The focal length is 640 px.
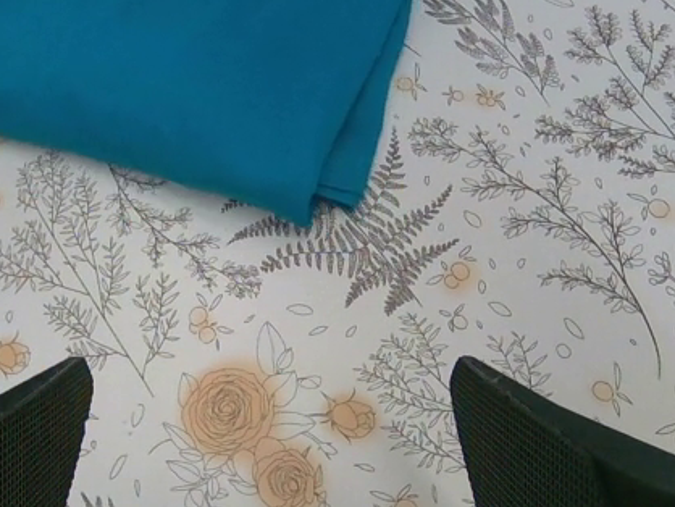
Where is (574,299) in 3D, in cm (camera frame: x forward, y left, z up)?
(29.1, -10.4, -2.1)

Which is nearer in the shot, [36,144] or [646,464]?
[646,464]

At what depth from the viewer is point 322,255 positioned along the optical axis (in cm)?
30.7

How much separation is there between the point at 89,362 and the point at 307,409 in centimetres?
10.9

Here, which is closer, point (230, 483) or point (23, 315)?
point (230, 483)

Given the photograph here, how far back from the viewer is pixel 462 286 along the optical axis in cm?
29.7

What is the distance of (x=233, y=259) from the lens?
12.23 inches

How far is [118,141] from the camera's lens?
0.309m

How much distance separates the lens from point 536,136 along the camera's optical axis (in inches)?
12.67

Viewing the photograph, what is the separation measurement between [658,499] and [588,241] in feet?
0.796

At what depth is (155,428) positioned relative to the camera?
28.3cm

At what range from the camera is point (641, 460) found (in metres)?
0.089

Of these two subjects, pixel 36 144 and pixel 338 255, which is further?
pixel 36 144

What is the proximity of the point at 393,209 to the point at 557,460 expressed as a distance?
0.224 meters

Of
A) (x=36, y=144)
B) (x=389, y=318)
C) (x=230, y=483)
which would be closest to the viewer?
(x=230, y=483)

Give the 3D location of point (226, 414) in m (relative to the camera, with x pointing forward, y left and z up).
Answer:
(0.283, 0.051, -0.073)

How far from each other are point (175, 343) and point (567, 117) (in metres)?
0.220

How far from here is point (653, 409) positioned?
0.271 meters

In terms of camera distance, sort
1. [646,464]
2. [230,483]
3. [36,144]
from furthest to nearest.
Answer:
[36,144]
[230,483]
[646,464]

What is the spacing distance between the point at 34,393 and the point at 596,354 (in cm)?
23.9

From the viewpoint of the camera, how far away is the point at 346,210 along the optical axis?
31.5 centimetres

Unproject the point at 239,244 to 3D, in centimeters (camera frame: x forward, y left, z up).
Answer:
(31.3, 4.9, 0.4)

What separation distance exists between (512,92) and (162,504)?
26.0 cm
